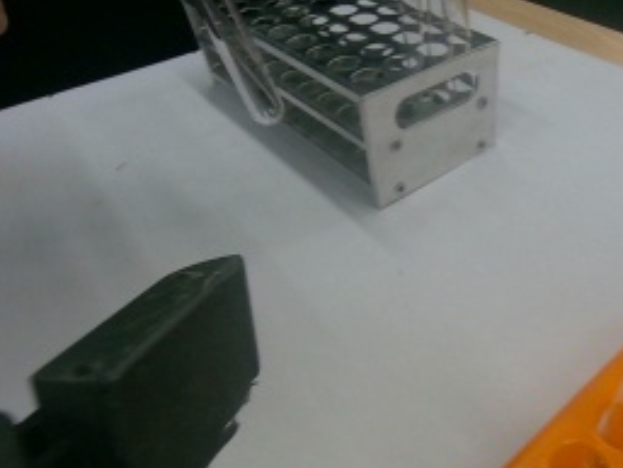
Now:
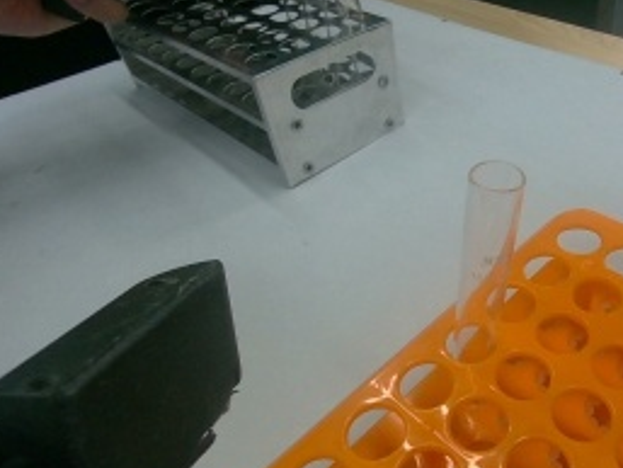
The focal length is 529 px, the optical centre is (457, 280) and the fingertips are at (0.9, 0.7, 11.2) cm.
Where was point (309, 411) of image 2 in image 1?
[417, 465]
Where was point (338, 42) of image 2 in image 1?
[445, 63]
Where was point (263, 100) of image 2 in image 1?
[367, 121]
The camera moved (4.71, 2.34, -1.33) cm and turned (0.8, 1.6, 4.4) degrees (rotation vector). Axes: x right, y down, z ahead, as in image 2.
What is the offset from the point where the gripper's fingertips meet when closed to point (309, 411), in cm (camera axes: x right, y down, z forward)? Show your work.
In image 1: (417, 465)
Lens distortion: small
With the camera's turn undone = (417, 465) rotated by (-0.8, -1.6, -4.4) degrees = (417, 477)
Shift in x = 417 - 309 = 108 px
Pixels from centre = 417 - 457 = -40 px
Depth = (focal length * move right - pixels from centre * move ahead) / shift = (529 * 4.71 - (-40) * (-1.33)) / 108 = (2491.59 - 53.2) / 108 = 2438.39 / 108 = 22.6 cm
Right of the camera = (x - centre x) * depth / focal length = (309 - 457) * 22.6 / 529 = -6.3 cm
Down from the camera = (y - centre y) * depth / focal length = (411 - 280) * 22.6 / 529 = 5.6 cm
Offset = (right, down, depth) - fingertips = (-6.3, 5.6, 22.6) - (0.9, 0.7, 11.2) = (-7.2, 4.9, 11.4) cm
Is that point where the fingertips would close? no
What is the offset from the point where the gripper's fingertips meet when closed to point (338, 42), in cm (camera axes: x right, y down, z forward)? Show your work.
In image 1: (445, 63)
Lens distortion: small
With the camera's turn undone = (445, 63) rotated by (-0.8, -1.6, -4.4) degrees = (414, 73)
Shift in x = 414 - 338 = 76 px
Pixels from centre = 414 - 457 = -43 px
Depth = (focal length * move right - pixels from centre * move ahead) / shift = (529 * 4.71 - (-43) * (-1.33)) / 76 = (2491.59 - 57.19) / 76 = 2434.4 / 76 = 32.0 cm
Right of the camera = (x - centre x) * depth / focal length = (338 - 457) * 32.0 / 529 = -7.2 cm
Down from the camera = (y - centre y) * depth / focal length = (42 - 280) * 32.0 / 529 = -14.4 cm
Offset = (right, down, depth) - fingertips = (-7.2, -14.4, 32.0) - (0.9, 0.7, 11.2) = (-8.1, -15.1, 20.8) cm
Is that point where the fingertips would close? no
